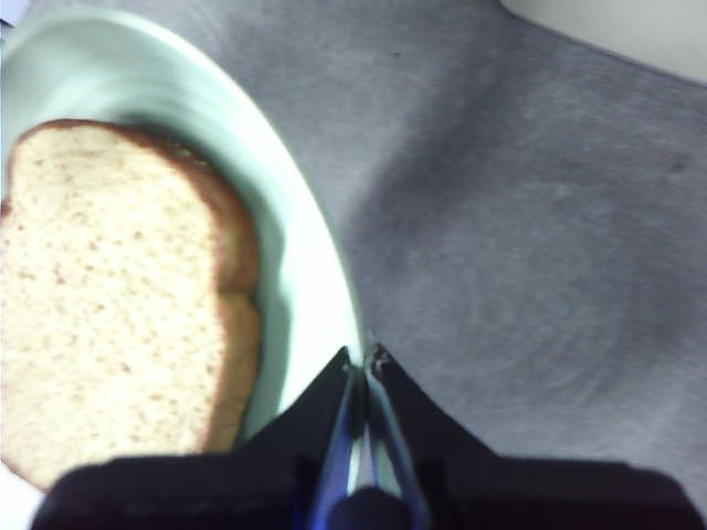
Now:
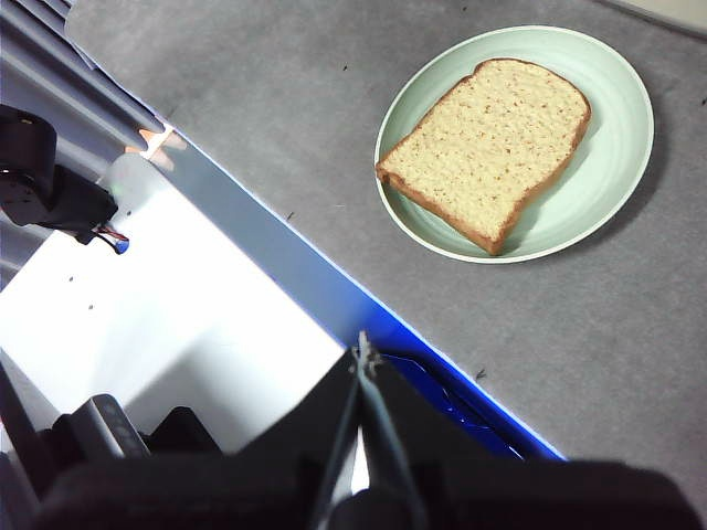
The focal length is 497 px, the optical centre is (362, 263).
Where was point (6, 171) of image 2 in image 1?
out of view
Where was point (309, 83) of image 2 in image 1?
hidden
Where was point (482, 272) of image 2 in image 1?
hidden
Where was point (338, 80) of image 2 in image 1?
hidden
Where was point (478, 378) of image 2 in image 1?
out of view
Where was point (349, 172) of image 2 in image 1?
hidden
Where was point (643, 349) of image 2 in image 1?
out of view
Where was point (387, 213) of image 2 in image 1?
hidden
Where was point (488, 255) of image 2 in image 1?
hidden
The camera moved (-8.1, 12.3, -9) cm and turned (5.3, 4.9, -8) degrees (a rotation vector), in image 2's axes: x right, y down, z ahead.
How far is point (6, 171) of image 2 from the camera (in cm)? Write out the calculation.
In image 1: out of view, so can't triangulate
Depth ≈ 40.3 cm
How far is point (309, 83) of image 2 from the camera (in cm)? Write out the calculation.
In image 1: hidden, so can't triangulate
Depth ≈ 49.4 cm
